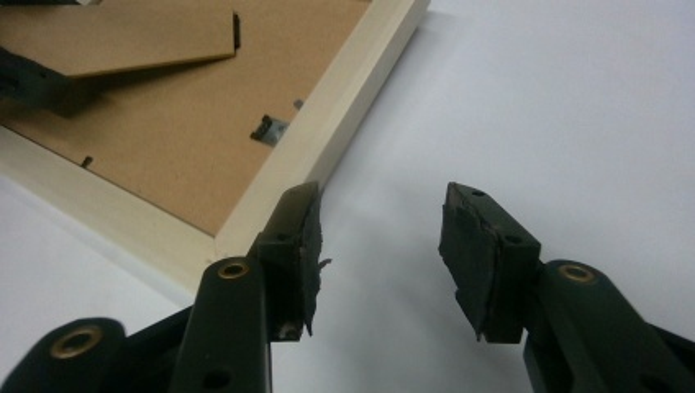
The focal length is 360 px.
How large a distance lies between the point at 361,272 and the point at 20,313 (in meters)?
0.164

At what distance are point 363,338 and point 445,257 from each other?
0.057m

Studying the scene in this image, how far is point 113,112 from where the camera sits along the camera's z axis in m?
0.196

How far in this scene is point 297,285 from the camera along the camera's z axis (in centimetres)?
7.3

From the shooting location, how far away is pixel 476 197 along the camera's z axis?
0.090 meters

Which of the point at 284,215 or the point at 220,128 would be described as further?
the point at 220,128

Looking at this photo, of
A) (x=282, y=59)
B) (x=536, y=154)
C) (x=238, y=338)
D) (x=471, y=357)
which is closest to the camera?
(x=238, y=338)

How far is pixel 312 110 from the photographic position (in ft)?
0.519

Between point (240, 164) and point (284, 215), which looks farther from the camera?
point (240, 164)

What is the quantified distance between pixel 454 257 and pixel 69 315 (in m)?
0.176

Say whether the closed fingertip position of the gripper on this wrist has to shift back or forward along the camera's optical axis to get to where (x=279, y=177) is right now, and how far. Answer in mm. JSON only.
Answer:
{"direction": "forward", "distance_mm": 32}

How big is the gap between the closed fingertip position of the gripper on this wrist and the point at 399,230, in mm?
49

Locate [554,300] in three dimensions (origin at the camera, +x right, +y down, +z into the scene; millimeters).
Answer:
(36, 18, 62)

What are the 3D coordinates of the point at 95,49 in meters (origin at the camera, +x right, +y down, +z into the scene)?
(-0.134, -0.078, 0.188)

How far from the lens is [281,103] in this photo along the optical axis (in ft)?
0.595

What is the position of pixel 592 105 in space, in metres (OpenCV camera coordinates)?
(0.121, -0.044, 0.174)

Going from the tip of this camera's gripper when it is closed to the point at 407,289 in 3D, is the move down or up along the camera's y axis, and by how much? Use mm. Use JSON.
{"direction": "down", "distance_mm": 31}

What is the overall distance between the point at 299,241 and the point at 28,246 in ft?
0.650

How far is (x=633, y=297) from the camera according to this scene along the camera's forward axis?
0.130 meters

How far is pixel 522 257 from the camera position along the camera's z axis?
71mm

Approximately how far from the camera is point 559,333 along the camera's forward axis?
0.058m

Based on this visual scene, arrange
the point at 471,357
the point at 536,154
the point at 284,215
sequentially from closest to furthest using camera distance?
1. the point at 284,215
2. the point at 471,357
3. the point at 536,154

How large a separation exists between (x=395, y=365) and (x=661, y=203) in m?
0.126

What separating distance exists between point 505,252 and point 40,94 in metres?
0.221

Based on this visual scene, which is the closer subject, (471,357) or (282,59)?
(471,357)

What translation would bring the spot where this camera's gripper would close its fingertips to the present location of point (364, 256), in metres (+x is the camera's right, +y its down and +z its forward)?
(-0.001, 0.020, 0.042)

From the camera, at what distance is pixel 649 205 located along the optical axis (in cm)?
14.5
